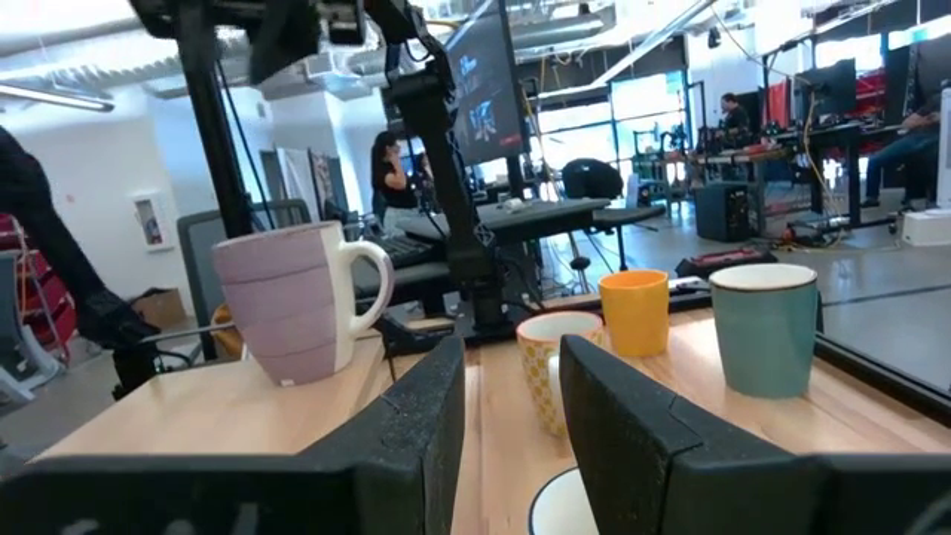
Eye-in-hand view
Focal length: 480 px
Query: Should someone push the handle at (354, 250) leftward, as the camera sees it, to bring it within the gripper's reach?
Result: No.
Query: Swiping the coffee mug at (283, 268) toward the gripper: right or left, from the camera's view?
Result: Right.
